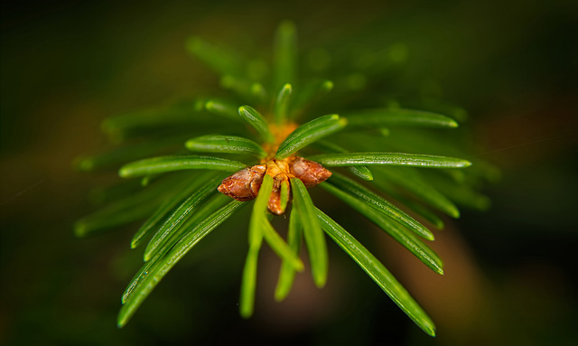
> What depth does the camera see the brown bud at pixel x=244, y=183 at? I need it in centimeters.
That's 5.8 centimeters.
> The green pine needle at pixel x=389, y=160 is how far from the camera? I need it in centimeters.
About 5.6 centimeters.
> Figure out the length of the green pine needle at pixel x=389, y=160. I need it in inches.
My estimate is 0.7 inches.
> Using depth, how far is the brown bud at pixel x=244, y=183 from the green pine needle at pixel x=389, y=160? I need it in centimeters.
Best guess: 1.7 centimeters.
